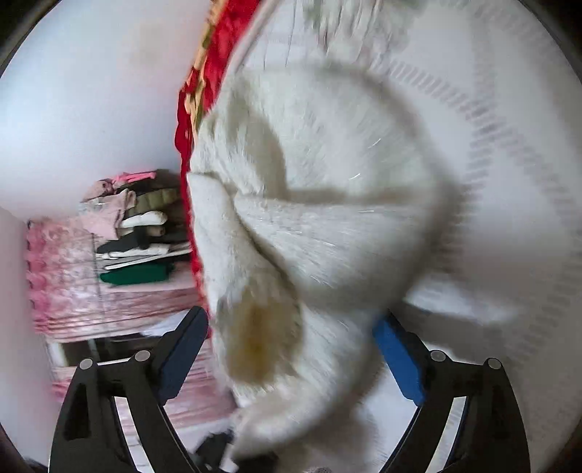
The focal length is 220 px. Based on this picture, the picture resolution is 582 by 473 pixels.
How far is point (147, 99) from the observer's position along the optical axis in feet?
2.432

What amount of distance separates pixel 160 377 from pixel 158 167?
172.6 cm

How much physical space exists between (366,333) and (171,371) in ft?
0.298

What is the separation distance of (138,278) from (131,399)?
1901mm

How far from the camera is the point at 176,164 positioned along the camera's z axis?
142.3 cm

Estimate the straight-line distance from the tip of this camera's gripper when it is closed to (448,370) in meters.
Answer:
0.094

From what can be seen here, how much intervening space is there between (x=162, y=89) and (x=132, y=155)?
0.587 m

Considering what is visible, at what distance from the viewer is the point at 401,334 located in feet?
0.261

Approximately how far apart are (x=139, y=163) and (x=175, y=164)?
11.49 inches

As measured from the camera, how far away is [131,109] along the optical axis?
2.471 ft

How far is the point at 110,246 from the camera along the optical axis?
136.3 cm

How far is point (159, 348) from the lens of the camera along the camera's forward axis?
2.67 inches

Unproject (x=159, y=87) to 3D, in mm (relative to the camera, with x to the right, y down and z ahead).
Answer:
(-613, -751, 710)

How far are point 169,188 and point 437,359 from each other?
2.075 metres

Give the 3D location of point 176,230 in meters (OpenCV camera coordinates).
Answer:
(-0.978, -0.144, 1.748)

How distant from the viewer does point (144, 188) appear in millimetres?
1482

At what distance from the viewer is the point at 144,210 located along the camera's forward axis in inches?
53.31

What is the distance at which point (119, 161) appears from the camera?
3.599 ft

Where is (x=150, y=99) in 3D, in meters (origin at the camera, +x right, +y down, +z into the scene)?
(-0.688, -0.730, 0.755)
